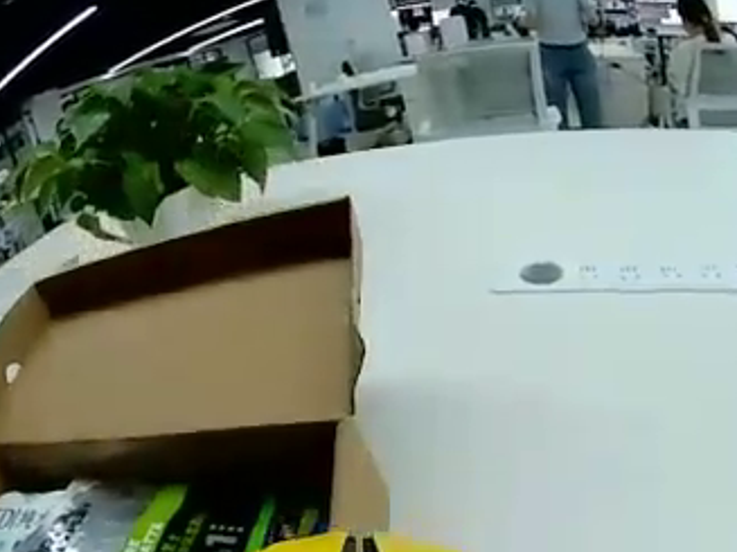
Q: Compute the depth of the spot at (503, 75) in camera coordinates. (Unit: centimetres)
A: About 158.4 centimetres from the camera.
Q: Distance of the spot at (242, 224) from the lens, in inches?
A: Looks like 13.0 inches.
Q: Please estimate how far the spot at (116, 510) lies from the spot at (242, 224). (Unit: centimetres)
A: Just about 20.8 centimetres.
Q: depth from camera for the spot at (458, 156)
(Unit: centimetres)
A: 86.6 centimetres or so.
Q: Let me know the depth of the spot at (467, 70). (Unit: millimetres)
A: The camera is 1611 millimetres from the spot at (467, 70).
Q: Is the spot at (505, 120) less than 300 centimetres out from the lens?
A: Yes
